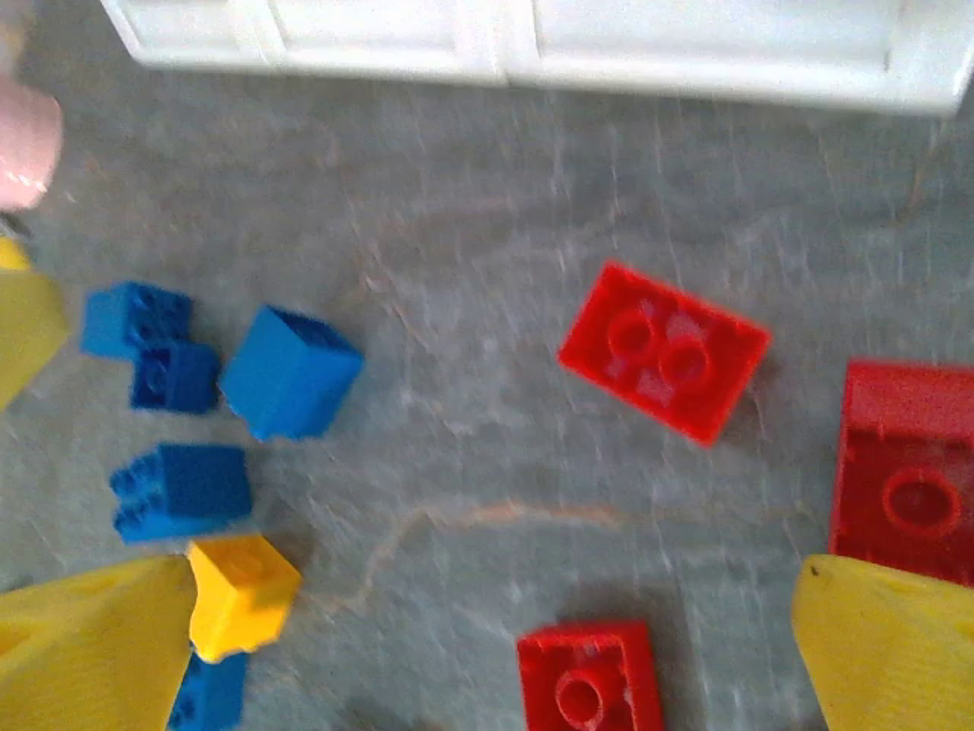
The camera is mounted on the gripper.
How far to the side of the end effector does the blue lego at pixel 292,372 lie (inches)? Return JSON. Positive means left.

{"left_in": 2.8}

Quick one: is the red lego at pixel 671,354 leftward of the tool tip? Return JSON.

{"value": false}

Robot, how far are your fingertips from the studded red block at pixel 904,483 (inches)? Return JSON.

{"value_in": 3.7}

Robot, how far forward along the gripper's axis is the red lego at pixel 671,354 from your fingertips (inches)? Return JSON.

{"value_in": 2.8}

